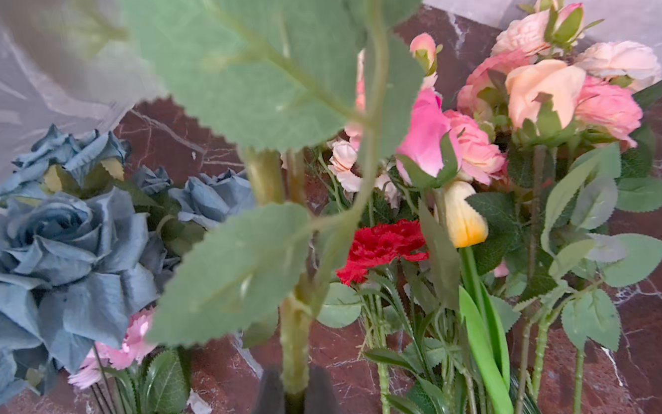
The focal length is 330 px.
What distance separates point (x=11, y=316) from the camera? In inches, please. Answer: 6.0
What distance separates point (x=618, y=112) from the camera? In inches, please. Answer: 11.0
What distance separates the yellow bud seen at (x=460, y=214) from the camera? In inches, please. Answer: 9.6
What distance separates the red carnation seen at (x=381, y=245) from the camera? In inches, please. Answer: 8.9
What distance separates point (x=544, y=177) from the camera? In inches, please. Answer: 10.4
